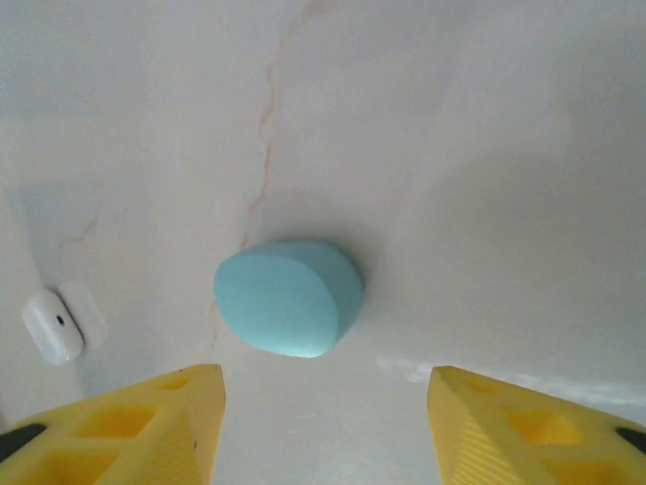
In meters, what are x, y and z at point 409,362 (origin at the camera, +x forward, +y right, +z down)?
(0.148, 0.034, 0.045)

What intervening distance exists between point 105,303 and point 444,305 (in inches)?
9.35

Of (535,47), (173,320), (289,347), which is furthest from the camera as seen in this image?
(173,320)

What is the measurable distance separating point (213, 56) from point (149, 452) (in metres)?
0.143

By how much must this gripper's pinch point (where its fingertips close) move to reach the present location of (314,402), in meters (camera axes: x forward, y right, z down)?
(0.091, -0.004, 0.041)

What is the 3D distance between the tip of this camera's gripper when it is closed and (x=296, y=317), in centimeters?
4.5

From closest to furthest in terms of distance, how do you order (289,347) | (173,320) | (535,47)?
(535,47) → (289,347) → (173,320)

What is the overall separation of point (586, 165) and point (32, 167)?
12.50 inches

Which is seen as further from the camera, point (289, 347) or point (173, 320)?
point (173, 320)

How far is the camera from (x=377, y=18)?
0.382 ft

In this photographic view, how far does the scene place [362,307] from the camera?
0.152 m

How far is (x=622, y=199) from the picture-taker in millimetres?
98

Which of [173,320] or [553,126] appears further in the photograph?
[173,320]

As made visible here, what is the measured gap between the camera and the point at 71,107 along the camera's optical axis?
0.725 feet

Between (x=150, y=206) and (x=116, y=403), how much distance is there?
0.507 feet

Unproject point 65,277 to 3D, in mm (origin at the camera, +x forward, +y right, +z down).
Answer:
(297, -193, 28)

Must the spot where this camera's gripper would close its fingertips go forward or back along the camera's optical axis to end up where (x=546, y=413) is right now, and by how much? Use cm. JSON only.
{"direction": "back", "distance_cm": 2.5}

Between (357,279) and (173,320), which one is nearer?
(357,279)

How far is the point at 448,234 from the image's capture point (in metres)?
0.125

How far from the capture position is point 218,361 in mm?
218

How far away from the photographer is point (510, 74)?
10.2 cm

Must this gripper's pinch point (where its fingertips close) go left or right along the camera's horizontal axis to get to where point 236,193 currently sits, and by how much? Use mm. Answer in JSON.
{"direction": "left", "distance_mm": 37}

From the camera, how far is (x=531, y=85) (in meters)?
0.101

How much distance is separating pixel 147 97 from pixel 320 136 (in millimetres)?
96

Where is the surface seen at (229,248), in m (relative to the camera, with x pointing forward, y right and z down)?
(0.184, -0.042, 0.003)

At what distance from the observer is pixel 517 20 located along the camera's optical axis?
0.098m

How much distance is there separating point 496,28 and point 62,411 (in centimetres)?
12.8
